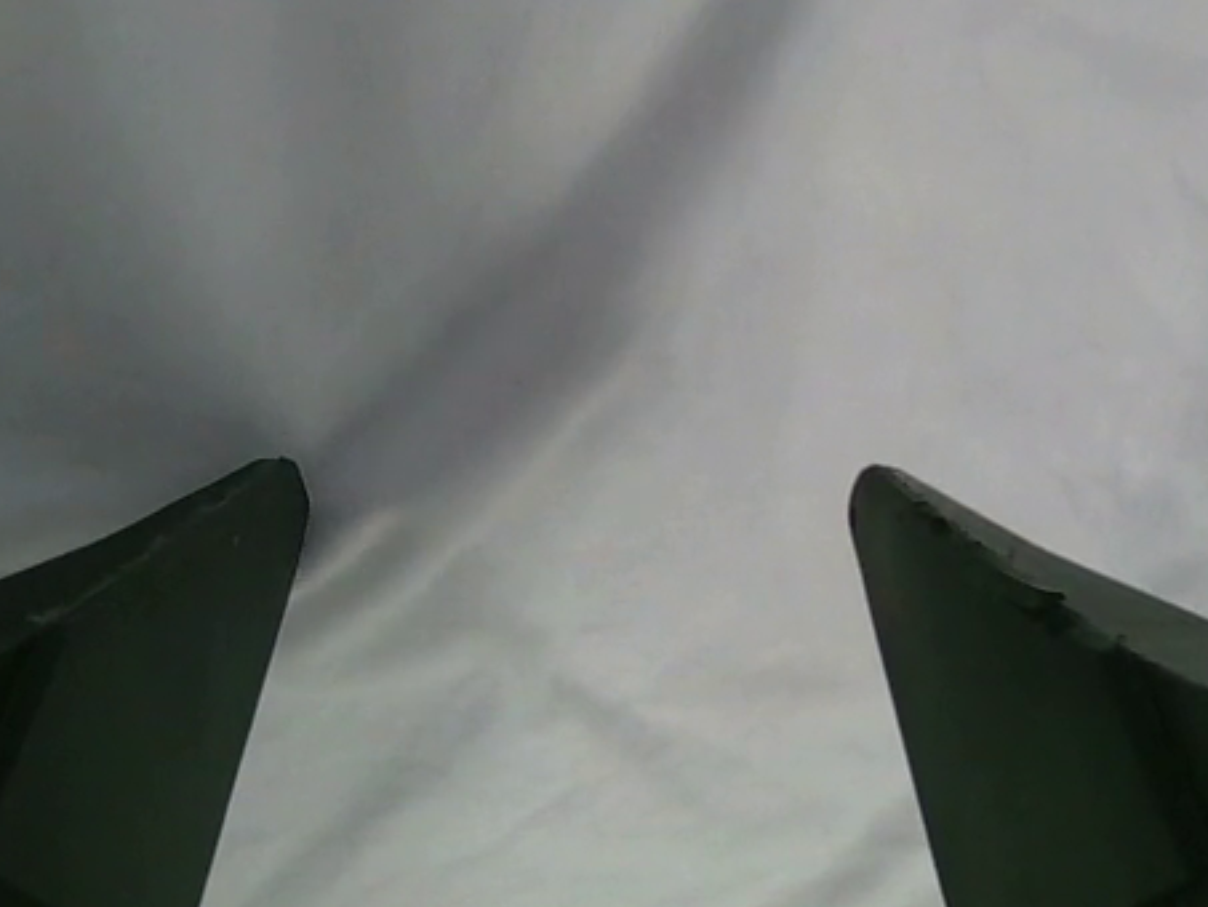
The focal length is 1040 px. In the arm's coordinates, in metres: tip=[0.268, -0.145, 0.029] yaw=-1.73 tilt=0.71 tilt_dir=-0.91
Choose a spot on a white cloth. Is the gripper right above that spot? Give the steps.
White cloth: pixel (596, 129)
Spot straight below the gripper: (496, 440)
Gap right in the image ≈ 0.018 m
Gap up in the image ≈ 0.048 m
Image right, in the arm's axes = (cos(yaw), sin(yaw)) = (cos(-1.73), sin(-1.73)) = (-0.159, -0.987)
Image up, in the arm's axes = (-sin(yaw), cos(yaw)) = (0.987, -0.159)
Move = gap right × image right + gap up × image up = 0.018 × (-0.159, -0.987) + 0.048 × (0.987, -0.159) = (0.045, -0.025) m
New position = tip + move = (0.268, -0.145) + (0.045, -0.025) = (0.313, -0.170) m
Distance to move = √(0.045² + (-0.025)²) = 0.051 m
Lined up (within 0.02 m)? 0.051 ≥ 0.02, so no
